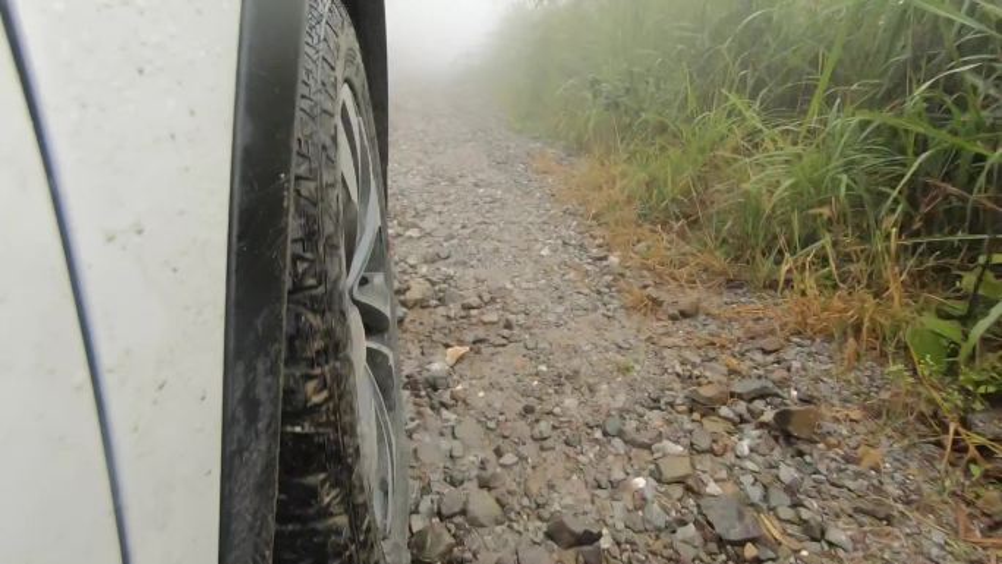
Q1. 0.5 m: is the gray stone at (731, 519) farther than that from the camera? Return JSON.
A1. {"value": true}

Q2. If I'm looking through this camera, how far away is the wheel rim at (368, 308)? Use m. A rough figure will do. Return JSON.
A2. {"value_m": 0.75}

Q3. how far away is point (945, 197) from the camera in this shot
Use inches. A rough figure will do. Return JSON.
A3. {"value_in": 42}

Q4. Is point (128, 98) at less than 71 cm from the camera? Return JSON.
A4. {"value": true}

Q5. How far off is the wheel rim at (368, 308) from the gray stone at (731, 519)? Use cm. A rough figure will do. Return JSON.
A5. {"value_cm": 46}

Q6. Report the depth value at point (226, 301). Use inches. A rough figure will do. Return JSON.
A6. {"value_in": 16}

